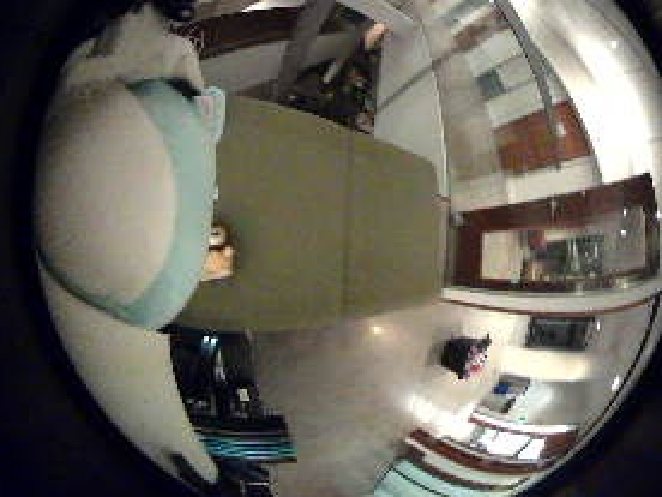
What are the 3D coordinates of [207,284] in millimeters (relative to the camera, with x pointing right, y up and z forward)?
(-352, -117, 470)

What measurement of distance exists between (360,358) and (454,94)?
320.0 centimetres

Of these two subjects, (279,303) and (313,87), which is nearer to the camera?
(279,303)

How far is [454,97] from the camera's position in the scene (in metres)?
1.472

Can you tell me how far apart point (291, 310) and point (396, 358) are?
4.109 feet

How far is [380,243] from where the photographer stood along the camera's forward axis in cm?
68.8

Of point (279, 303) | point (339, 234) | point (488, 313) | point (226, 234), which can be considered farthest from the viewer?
point (488, 313)

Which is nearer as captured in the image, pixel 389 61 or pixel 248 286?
pixel 248 286

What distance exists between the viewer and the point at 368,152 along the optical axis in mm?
643

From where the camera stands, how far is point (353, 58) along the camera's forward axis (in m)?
3.981

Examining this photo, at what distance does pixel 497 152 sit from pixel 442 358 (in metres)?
2.278

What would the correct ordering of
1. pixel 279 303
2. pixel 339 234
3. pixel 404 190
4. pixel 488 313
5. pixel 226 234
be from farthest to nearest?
pixel 488 313 → pixel 404 190 → pixel 339 234 → pixel 279 303 → pixel 226 234

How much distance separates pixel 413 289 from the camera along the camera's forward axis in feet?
2.564

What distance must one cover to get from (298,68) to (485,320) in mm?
7133

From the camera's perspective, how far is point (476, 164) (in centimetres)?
137.5

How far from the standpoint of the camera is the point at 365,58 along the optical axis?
12.818 feet

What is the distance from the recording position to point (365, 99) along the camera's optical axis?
13.408 feet

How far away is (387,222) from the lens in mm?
696

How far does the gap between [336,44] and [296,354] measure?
707.1 centimetres

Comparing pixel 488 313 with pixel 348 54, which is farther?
pixel 348 54

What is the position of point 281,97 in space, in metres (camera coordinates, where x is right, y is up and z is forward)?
(-1.642, 4.260, 4.012)

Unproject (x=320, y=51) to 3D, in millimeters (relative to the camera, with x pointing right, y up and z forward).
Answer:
(-620, 5749, 3326)

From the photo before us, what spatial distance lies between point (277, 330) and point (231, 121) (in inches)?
26.29
